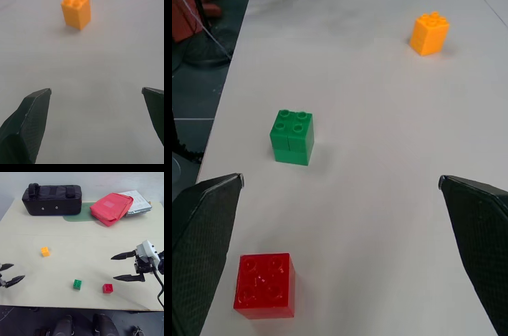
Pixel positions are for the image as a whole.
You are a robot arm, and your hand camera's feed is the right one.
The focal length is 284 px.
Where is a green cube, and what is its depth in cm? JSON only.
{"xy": [292, 138], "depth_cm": 23.5}
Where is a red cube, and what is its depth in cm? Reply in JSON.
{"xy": [264, 284], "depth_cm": 16.4}
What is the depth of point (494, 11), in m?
0.45
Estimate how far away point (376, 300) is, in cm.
18.8
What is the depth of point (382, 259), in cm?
20.5
